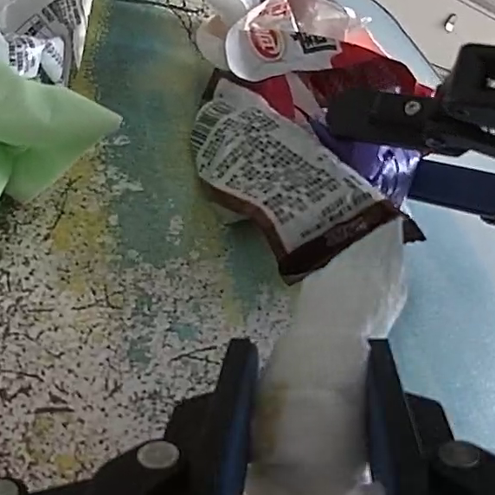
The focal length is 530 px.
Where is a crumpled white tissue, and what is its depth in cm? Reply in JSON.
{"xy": [331, 394], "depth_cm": 10.2}
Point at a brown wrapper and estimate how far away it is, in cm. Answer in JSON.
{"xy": [292, 186], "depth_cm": 17.2}
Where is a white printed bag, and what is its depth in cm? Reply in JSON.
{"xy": [23, 13], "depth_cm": 16.2}
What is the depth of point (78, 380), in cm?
12.6
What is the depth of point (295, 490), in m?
0.092
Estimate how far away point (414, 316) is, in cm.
20.5
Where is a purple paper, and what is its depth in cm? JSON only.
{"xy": [391, 164], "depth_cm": 19.6}
